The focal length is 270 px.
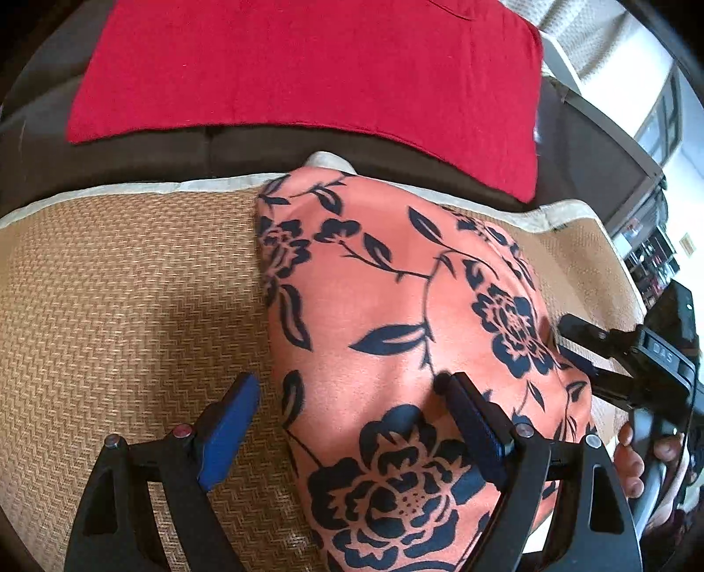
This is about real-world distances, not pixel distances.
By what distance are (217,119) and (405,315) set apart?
0.33 metres

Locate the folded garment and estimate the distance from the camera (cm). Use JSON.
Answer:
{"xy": [396, 317], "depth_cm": 14.5}

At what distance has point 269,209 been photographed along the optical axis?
20.3 cm

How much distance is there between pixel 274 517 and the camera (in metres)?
0.13

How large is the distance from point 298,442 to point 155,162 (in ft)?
1.20

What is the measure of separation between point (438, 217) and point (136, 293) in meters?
0.26

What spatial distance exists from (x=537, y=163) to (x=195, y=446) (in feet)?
2.65

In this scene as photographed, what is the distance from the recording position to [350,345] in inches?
5.44

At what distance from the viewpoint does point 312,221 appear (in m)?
0.18

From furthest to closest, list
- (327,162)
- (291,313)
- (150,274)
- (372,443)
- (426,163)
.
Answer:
1. (426,163)
2. (327,162)
3. (150,274)
4. (291,313)
5. (372,443)

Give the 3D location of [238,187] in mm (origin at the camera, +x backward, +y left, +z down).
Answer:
(-294, 139, -140)

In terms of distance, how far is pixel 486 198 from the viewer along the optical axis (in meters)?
0.51

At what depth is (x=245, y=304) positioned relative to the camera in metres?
0.21

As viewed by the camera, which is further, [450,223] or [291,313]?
[450,223]

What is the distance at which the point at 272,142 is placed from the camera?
311 mm

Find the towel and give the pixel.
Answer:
(308, 66)

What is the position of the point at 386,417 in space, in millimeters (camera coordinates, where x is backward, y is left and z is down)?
(-123, -18, 58)

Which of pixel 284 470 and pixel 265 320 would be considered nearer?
pixel 284 470

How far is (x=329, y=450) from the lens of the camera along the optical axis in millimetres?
118

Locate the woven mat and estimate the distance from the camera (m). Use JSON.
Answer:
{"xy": [123, 282], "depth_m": 0.179}
